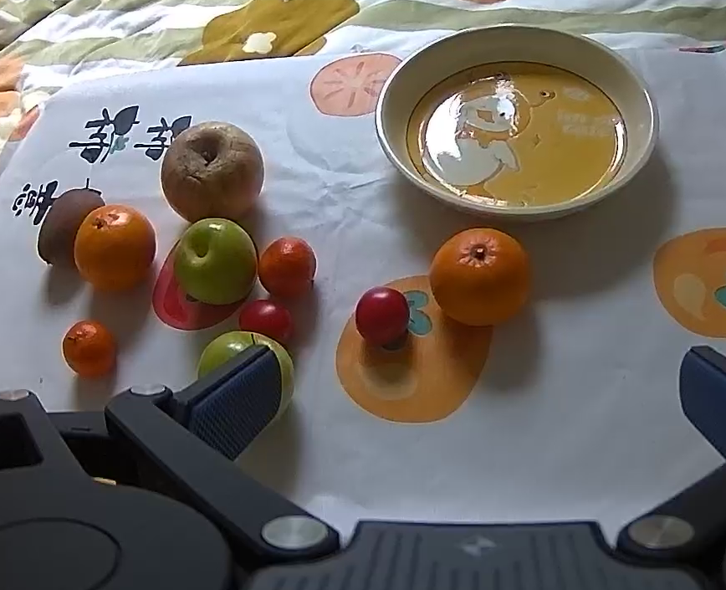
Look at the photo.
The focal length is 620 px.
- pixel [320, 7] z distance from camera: 0.875 metres
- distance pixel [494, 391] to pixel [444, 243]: 0.091 metres
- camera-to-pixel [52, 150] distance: 0.527 metres
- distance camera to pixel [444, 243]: 0.363 metres
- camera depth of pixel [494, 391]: 0.344 metres
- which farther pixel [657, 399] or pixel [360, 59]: pixel [360, 59]
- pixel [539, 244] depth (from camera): 0.387 metres
